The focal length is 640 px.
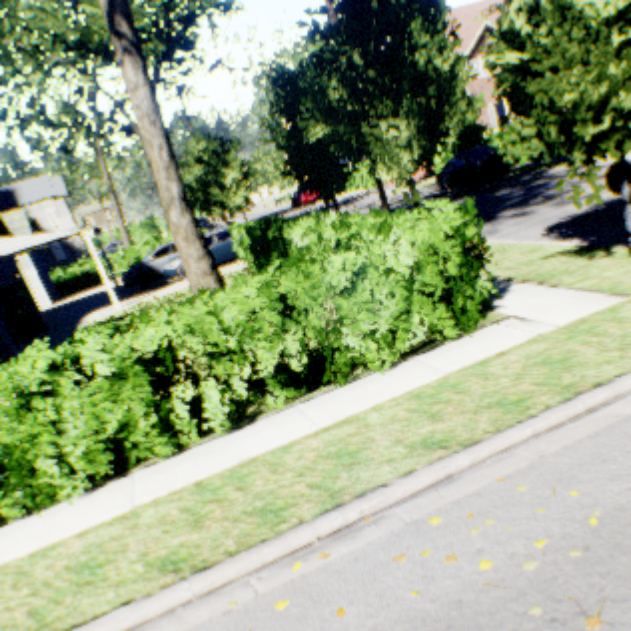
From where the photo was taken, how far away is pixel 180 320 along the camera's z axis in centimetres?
829

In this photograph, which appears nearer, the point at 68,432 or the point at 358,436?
the point at 358,436

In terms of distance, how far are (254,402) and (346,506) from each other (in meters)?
3.80

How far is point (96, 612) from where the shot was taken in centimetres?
523

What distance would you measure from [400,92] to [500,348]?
10.7 metres

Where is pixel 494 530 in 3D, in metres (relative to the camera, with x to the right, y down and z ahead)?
(1.39, 1.67, 4.67)

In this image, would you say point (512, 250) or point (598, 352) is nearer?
point (598, 352)

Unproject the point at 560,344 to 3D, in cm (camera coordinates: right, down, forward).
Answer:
(303, 38, 762)

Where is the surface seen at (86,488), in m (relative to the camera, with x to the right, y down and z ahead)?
(-2.82, 2.21, 8.10)

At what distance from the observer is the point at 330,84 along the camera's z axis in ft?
56.0

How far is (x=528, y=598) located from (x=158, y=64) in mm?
37725

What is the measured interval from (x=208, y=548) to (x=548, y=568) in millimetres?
3006

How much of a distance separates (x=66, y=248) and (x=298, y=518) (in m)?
69.6

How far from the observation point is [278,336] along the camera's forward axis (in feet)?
27.7

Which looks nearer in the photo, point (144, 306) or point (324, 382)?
point (324, 382)

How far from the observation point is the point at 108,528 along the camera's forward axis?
6745 millimetres

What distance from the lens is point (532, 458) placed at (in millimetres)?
5510

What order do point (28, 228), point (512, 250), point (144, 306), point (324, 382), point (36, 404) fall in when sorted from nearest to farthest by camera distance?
point (36, 404) < point (324, 382) < point (512, 250) < point (144, 306) < point (28, 228)

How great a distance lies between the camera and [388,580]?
4524 millimetres

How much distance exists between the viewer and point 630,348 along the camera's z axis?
683 centimetres

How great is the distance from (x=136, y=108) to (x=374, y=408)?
9.35 m

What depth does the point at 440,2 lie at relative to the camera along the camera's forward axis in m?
42.5

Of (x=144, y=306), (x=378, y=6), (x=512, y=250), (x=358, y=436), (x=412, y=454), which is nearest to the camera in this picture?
(x=412, y=454)
